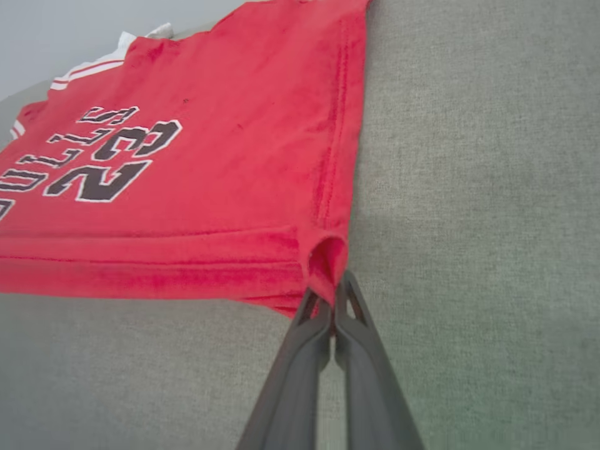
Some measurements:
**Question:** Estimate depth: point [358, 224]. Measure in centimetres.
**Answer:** Around 17.7 cm.

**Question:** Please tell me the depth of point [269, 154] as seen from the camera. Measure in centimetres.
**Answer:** Around 20.5 cm.

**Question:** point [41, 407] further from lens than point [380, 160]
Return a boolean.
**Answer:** True

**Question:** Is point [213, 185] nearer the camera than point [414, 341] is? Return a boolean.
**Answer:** False

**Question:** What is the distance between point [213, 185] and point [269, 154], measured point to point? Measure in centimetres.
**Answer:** Around 4.1 cm.

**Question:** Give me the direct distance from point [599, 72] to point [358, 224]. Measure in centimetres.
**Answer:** Around 16.3 cm.

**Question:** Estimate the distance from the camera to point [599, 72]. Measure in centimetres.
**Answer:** Around 16.3 cm.

